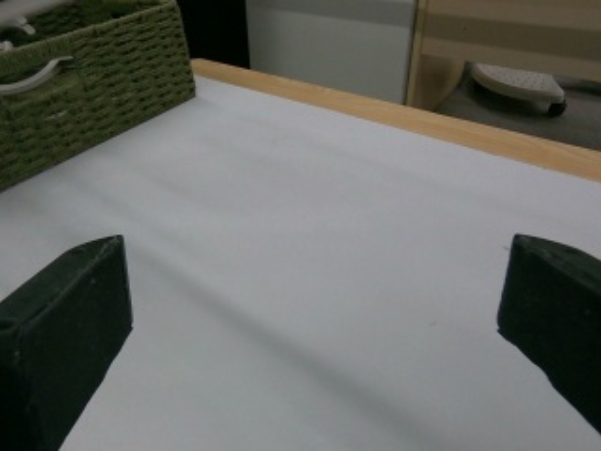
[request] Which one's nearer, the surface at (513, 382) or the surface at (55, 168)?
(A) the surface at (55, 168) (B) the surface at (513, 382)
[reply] B
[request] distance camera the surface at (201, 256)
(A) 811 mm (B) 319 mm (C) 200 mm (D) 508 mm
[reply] B
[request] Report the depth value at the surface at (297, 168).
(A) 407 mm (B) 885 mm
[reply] A
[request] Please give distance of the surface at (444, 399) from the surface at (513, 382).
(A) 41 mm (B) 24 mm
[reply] A
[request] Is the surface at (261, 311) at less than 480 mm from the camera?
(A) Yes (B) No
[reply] A
